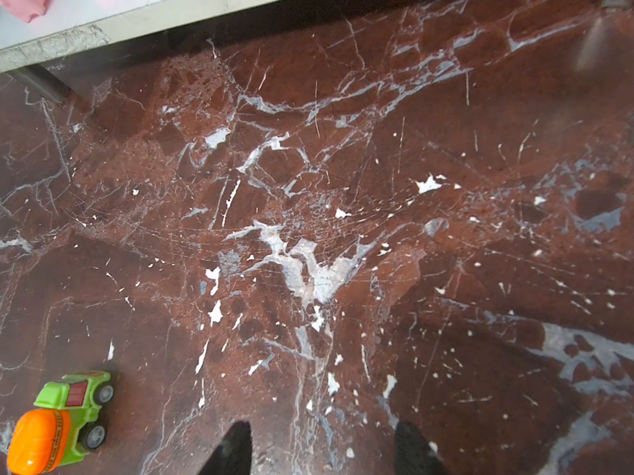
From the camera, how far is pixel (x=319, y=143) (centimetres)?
21.0 centimetres
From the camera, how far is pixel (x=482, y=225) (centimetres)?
15.9 centimetres
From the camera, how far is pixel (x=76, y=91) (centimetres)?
33.5 centimetres
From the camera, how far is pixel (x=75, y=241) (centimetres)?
26.1 centimetres
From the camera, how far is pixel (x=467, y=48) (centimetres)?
19.6 centimetres
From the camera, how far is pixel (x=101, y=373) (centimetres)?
19.8 centimetres
